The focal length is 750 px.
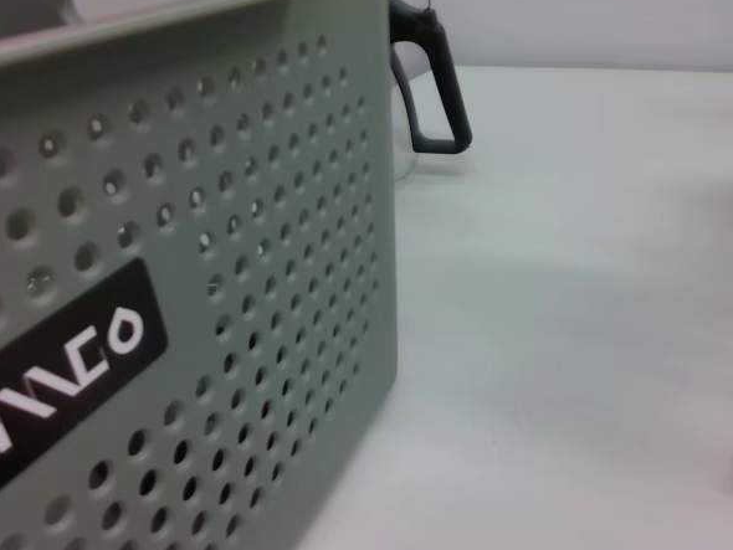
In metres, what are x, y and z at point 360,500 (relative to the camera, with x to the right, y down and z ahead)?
(-0.002, 0.074, 0.246)

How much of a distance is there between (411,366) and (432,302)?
5.7cm

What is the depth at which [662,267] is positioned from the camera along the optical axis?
37.7 centimetres

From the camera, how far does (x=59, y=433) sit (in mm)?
133

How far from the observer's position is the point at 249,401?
0.18m

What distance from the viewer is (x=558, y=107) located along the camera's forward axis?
2.149ft

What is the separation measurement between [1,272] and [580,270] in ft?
1.01

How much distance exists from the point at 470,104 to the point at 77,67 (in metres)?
0.59

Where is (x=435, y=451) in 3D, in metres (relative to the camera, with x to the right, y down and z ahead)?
(0.024, 0.062, 0.266)

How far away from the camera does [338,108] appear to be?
0.21 metres

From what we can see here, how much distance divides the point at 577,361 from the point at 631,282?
0.256 feet

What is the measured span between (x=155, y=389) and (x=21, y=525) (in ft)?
0.12

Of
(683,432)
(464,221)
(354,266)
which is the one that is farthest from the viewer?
(464,221)

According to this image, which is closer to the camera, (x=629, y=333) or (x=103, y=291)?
(x=103, y=291)

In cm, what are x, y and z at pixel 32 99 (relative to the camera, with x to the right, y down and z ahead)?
(-5.1, -2.7, 11.8)

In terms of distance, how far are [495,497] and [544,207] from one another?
250mm

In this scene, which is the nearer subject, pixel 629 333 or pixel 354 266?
pixel 354 266

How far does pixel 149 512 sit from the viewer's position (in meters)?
0.16

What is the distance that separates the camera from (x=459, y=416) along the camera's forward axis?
0.28 metres

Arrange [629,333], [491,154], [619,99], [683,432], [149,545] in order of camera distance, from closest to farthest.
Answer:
[149,545]
[683,432]
[629,333]
[491,154]
[619,99]

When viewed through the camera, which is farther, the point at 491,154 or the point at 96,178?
the point at 491,154

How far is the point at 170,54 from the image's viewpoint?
0.14 metres

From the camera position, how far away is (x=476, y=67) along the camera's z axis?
2.720 feet
